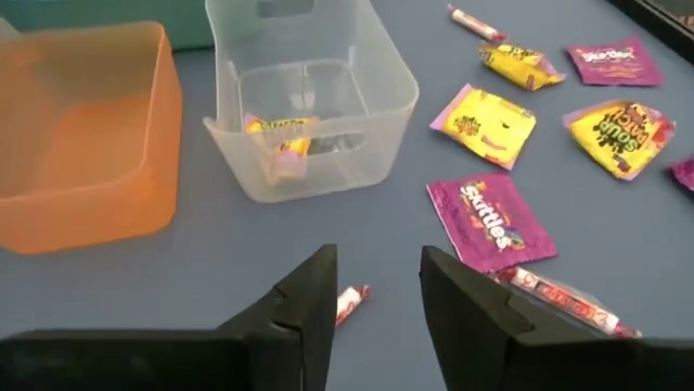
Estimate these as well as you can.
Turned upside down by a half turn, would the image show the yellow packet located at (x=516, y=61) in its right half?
no
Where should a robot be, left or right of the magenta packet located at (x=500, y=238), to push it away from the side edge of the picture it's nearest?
right
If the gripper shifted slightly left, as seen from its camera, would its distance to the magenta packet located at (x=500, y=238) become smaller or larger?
larger
